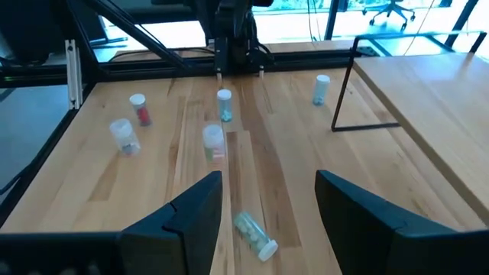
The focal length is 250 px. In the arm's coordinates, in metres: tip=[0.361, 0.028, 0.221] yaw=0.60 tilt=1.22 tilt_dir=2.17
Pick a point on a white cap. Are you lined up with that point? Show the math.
White cap: at (270, 247)
Going straight down, the gripper lands: below the picture
Gap right in the picture ≈ 0.011 m
Gap up in the picture ≈ 0.068 m
Picture right, in the arm's axes = (cos(yaw), sin(yaw)) = (cos(0.60), sin(0.60)) = (0.825, 0.565)
Picture up, in the arm's axes = (-sin(yaw), cos(yaw)) = (-0.565, 0.825)
Move = gap right × picture right + gap up × picture up = 0.011 × (0.825, 0.565) + 0.068 × (-0.565, 0.825) = (-0.029, 0.062) m
New position = tip + move = (0.361, 0.028) + (-0.029, 0.062) = (0.332, 0.090) m
Distance to move = √((-0.029)² + 0.062²) = 0.068 m
Lined up (within 0.02 m)? 0.068 ≥ 0.02, so no
